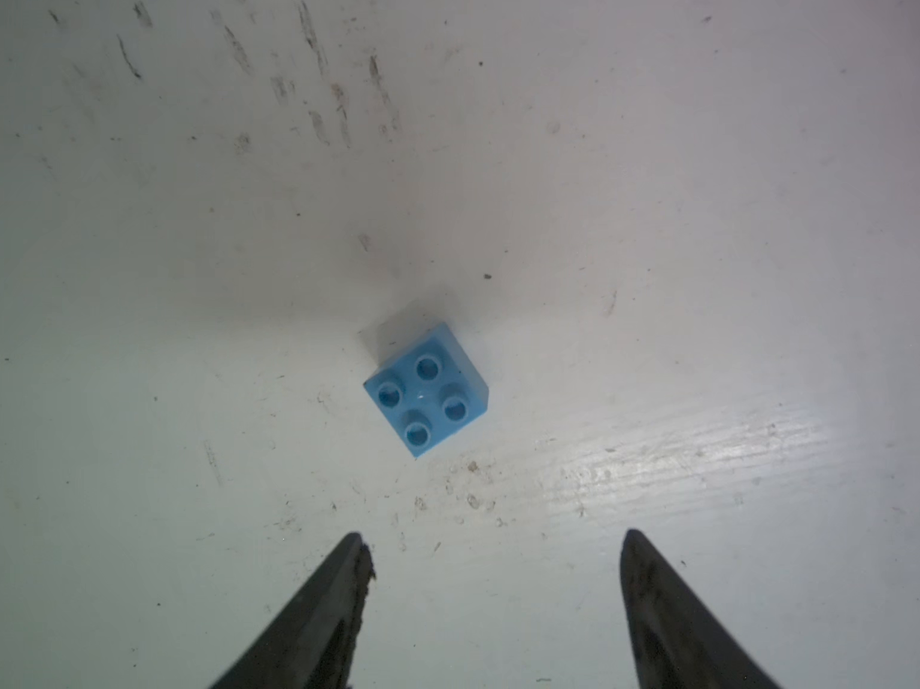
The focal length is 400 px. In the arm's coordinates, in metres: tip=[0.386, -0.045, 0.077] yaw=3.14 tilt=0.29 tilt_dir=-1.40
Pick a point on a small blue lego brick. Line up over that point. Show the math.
Small blue lego brick: at (428, 391)
Spot straight below the gripper: (505, 426)
Gap right in the image ~ -0.026 m
Gap up in the image ~ 0.020 m
Image right, in the arm's axes = (cos(yaw), sin(yaw)) = (cos(3.14), sin(3.14)) = (-1.000, 0.002)
Image up, in the arm's axes = (-sin(yaw), cos(yaw)) = (-0.002, -1.000)
Move = gap right * image right + gap up * image up = -0.026 * (-1.000, 0.002) + 0.020 * (-0.002, -1.000) = (0.026, -0.020) m
Goal = tip + move = (0.386, -0.045) + (0.026, -0.020) = (0.412, -0.065) m
Length of the move = sqrt(0.026**2 + (-0.020)**2) = 0.033 m
Lined up before moving (within 0.02 m)? 0.033 >= 0.02, so no
